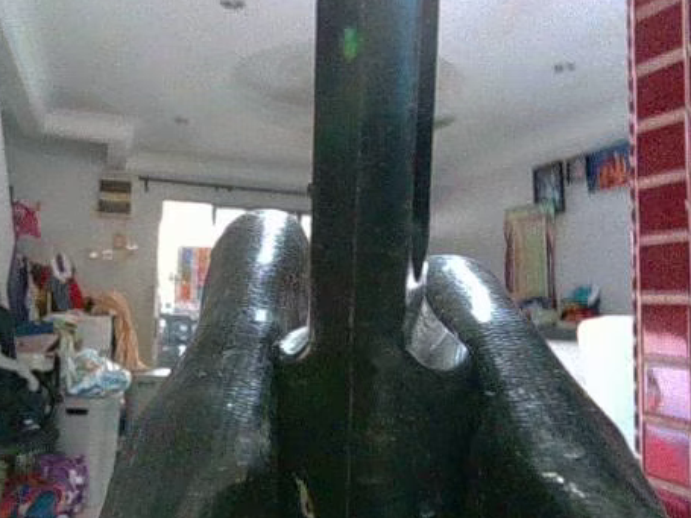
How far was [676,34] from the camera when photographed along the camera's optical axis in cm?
54.1

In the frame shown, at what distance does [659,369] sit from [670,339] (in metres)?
0.027

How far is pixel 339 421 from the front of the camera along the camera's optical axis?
0.207ft

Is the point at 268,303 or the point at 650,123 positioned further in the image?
the point at 650,123

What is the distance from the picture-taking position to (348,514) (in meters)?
0.065

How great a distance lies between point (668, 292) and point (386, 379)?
20.81 inches

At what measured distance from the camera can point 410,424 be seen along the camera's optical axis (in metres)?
0.063

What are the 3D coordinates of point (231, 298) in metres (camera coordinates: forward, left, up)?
(0.072, 0.013, -0.005)

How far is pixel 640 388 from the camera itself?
54.2 cm

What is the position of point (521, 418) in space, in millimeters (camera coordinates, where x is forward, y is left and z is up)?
(60, -17, -15)

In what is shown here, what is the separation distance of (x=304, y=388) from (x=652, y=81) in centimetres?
59.4

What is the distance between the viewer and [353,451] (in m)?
0.064

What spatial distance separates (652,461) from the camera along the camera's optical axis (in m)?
0.520

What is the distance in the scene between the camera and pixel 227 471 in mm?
53

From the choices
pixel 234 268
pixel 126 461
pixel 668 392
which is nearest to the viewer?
pixel 126 461

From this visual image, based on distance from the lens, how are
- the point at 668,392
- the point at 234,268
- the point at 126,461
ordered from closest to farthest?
the point at 126,461 < the point at 234,268 < the point at 668,392

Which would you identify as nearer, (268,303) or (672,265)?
(268,303)

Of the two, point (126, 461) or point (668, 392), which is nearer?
point (126, 461)

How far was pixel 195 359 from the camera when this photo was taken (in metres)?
0.064

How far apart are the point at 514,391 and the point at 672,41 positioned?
58.3cm

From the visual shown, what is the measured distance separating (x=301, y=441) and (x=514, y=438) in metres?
0.021

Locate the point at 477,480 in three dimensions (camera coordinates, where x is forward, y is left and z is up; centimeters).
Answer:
(6.3, -1.3, -2.2)
